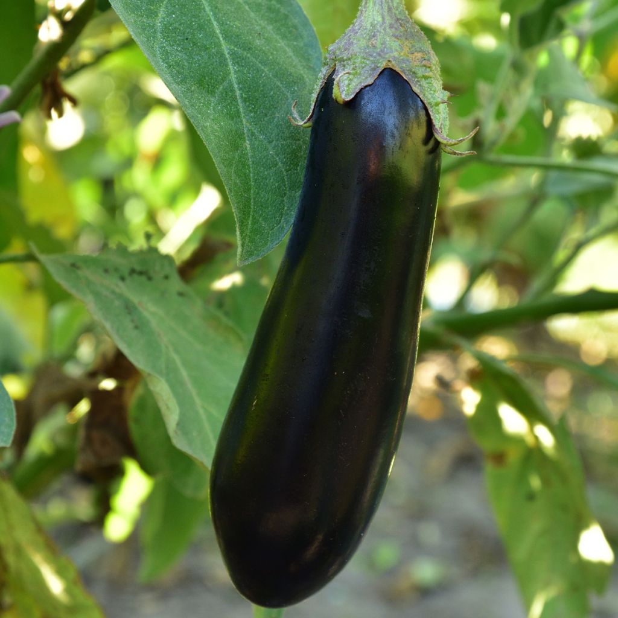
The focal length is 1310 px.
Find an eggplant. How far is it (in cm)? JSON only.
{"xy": [332, 350], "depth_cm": 43.7}
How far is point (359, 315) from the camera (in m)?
0.436
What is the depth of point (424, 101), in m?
0.448
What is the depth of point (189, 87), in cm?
43.3
